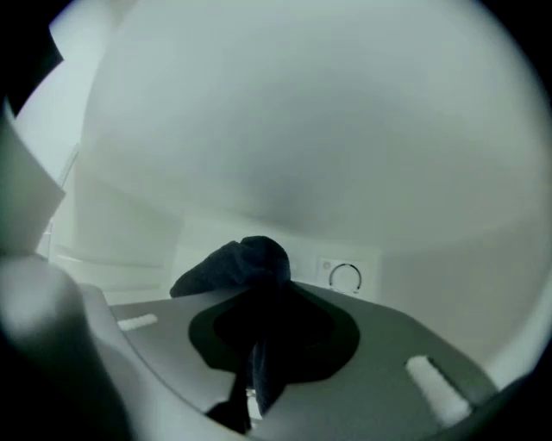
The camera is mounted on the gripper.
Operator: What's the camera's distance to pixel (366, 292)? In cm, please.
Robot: 14.4 centimetres
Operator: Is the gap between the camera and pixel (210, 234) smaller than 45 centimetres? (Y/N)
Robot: Y
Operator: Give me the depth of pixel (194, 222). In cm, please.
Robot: 21.4 centimetres
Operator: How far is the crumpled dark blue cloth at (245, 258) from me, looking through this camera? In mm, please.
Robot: 103 millimetres
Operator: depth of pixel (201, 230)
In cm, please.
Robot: 21.1 centimetres
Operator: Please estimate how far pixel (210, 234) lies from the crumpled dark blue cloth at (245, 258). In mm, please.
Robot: 136 millimetres
